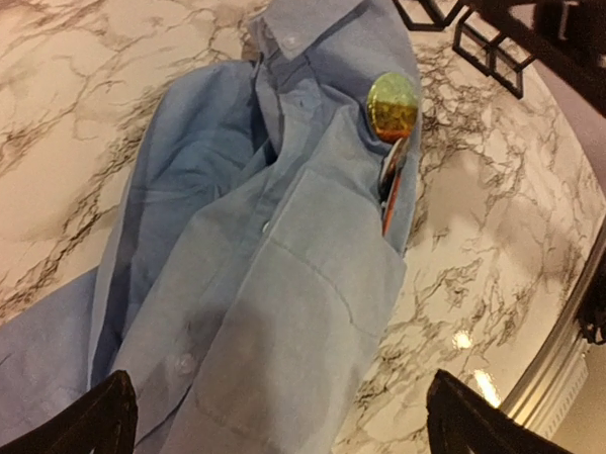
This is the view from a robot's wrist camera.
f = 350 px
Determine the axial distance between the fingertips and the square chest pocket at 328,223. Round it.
9 centimeters
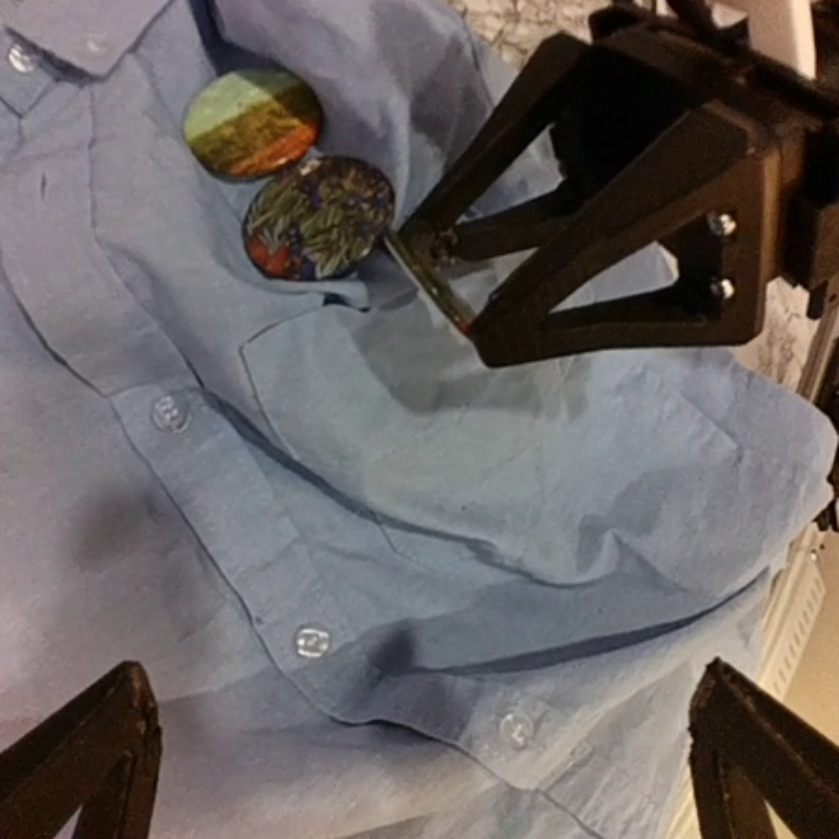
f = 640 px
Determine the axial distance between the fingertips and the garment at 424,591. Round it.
10 centimeters
